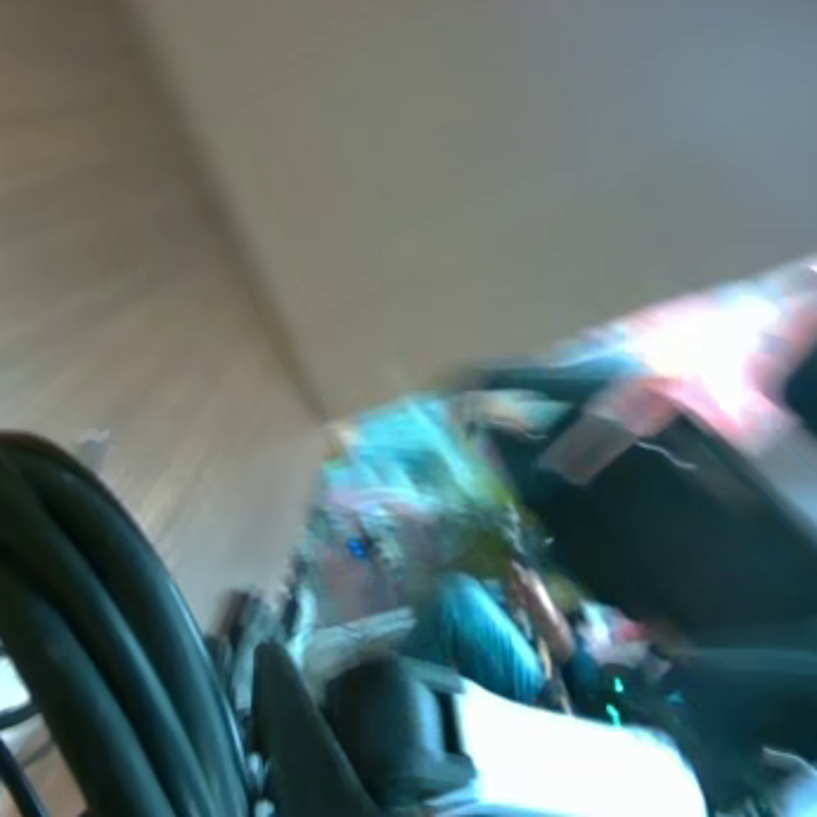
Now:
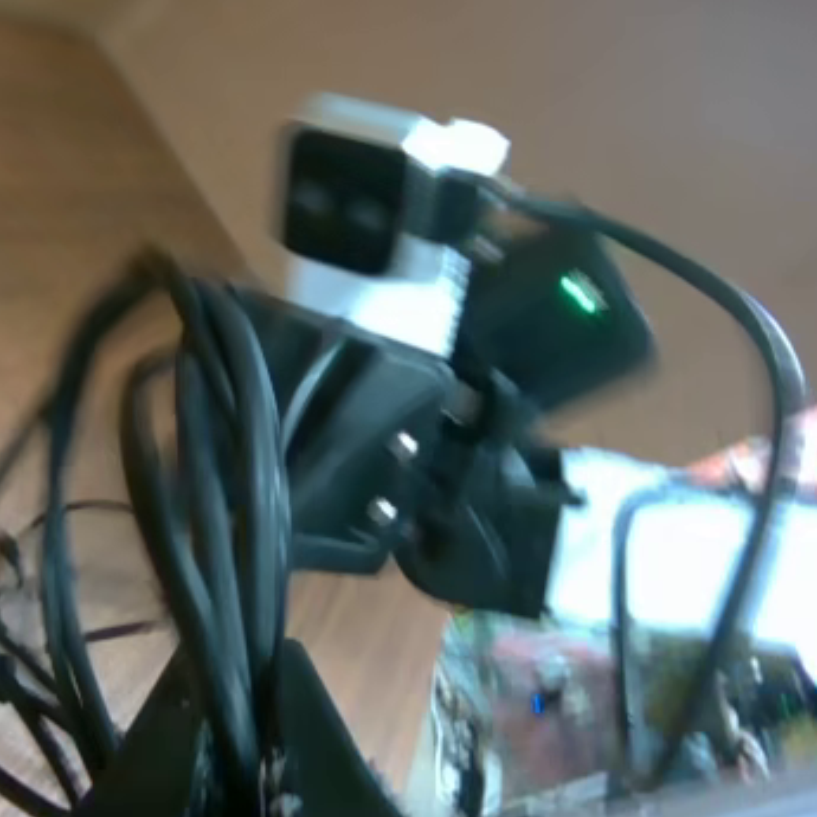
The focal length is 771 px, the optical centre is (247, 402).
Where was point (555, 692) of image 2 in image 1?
[373, 539]
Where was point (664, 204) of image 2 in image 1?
[619, 88]
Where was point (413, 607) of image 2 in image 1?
[302, 448]
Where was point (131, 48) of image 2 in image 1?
out of view
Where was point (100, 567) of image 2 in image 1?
[27, 361]
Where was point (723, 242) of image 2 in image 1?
[662, 138]
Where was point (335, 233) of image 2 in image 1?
moved
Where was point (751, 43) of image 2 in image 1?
out of view
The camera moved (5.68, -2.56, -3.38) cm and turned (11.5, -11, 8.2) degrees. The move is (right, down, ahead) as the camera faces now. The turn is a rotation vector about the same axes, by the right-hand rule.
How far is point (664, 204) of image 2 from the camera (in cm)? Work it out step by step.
Match in image 1: (619, 88)
Lens distortion: small
Corrected for the turn = (619, 88) rotated by (-11.5, 11, -8.2) degrees = (745, 171)
Shift in x = 745 - 664 = 81 px
Pixels from centre = 745 - 247 = 498 px
Depth = (focal length * move right - pixels from centre * move ahead) / shift = (771 * 5.68 - 498 * (-3.38)) / 81 = (4379.28 - (-1683.24)) / 81 = 6062.52 / 81 = 74.8 cm
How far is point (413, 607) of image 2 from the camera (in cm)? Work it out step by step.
Match in image 1: (302, 448)
Lens distortion: small
Corrected for the turn = (302, 448) rotated by (-11.5, 11, -8.2) degrees = (477, 592)
Shift in x = 477 - 413 = 64 px
Pixels from centre = 477 - 247 = 230 px
Depth = (focal length * move right - pixels from centre * move ahead) / shift = (771 * 5.68 - 230 * (-3.38)) / 64 = (4379.28 - (-777.4)) / 64 = 5156.68 / 64 = 80.6 cm
